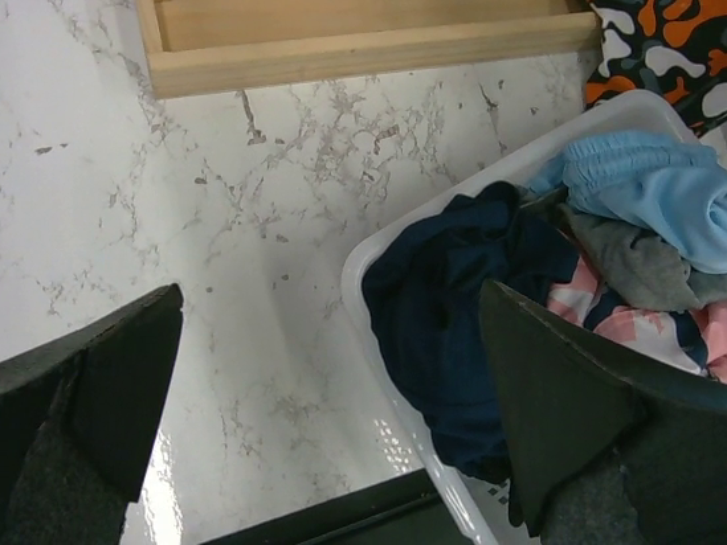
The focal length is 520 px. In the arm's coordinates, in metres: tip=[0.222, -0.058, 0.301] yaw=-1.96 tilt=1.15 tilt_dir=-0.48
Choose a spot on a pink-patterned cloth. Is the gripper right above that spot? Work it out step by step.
Pink-patterned cloth: pixel (705, 340)
Spot straight below the gripper: (257, 342)
Offset right in the picture ≈ 0.264 m
Offset up in the picture ≈ -0.005 m
Picture right, in the arm's axes = (cos(yaw), sin(yaw)) = (cos(-1.96), sin(-1.96)) = (-0.379, -0.925)
Picture up, in the arm's axes = (-sin(yaw), cos(yaw)) = (0.925, -0.379)
Move = offset right * picture right + offset up * picture up = 0.264 * (-0.379, -0.925) + (-0.005) * (0.925, -0.379) = (-0.105, -0.242) m
Goal = tip + move = (0.222, -0.058) + (-0.105, -0.242) = (0.117, -0.300) m
Length of the move = sqrt((-0.105)^2 + (-0.242)^2) = 0.264 m
Lined up (within 0.02 m)? 0.264 >= 0.02, so no
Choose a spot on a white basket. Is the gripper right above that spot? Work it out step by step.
White basket: pixel (476, 504)
Spot straight below the gripper: (257, 342)
Offset right in the picture ≈ 0.140 m
Offset up in the picture ≈ -0.108 m
Picture right, in the arm's axes = (cos(yaw), sin(yaw)) = (cos(-1.96), sin(-1.96)) = (-0.379, -0.925)
Picture up, in the arm's axes = (-sin(yaw), cos(yaw)) = (0.925, -0.379)
Move = offset right * picture right + offset up * picture up = 0.140 * (-0.379, -0.925) + (-0.108) * (0.925, -0.379) = (-0.153, -0.089) m
Goal = tip + move = (0.222, -0.058) + (-0.153, -0.089) = (0.069, -0.147) m
Length of the move = sqrt((-0.153)^2 + (-0.089)^2) = 0.177 m
Lined up (within 0.02 m)? 0.177 >= 0.02, so no
